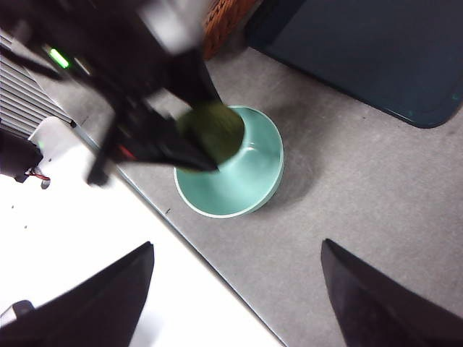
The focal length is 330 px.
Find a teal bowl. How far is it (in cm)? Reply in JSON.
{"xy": [244, 182], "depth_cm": 36.8}
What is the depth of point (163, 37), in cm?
17.8
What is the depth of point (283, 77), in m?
0.393
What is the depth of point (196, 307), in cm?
35.0
